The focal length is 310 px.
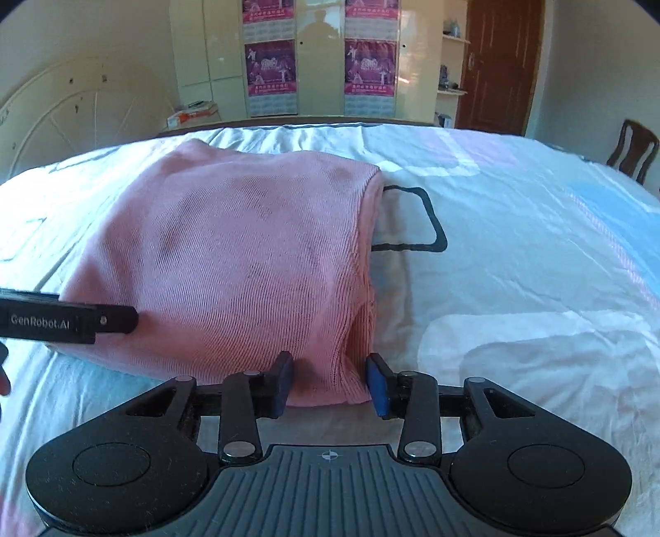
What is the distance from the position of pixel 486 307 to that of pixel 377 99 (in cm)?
238.5

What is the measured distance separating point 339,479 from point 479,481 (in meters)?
0.03

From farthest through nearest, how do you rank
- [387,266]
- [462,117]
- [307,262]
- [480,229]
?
1. [462,117]
2. [480,229]
3. [387,266]
4. [307,262]

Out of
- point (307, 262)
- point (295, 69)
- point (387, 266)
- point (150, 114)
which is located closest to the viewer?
point (307, 262)

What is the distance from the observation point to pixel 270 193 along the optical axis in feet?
0.78

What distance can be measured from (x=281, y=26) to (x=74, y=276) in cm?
241.0

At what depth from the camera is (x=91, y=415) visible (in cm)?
13.6

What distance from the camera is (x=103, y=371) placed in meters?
0.16

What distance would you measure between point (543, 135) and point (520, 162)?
2.98 meters

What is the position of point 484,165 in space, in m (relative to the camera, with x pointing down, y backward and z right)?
(-0.166, -0.361, 0.211)

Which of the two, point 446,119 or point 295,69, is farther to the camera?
point 446,119

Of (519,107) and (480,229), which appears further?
(519,107)

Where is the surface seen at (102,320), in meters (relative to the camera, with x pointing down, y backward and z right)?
(0.018, -0.131, -0.122)

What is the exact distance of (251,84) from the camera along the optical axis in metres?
1.98

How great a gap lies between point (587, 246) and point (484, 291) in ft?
0.56

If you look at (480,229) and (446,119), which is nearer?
(480,229)

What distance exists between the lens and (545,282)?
8.24 inches

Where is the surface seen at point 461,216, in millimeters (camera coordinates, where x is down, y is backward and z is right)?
(-67, -273, 126)

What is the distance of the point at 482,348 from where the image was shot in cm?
17.3

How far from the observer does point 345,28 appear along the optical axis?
1660 mm

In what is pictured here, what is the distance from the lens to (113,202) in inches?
13.01

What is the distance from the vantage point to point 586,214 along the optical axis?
28.4 cm

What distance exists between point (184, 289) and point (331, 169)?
17.9 centimetres
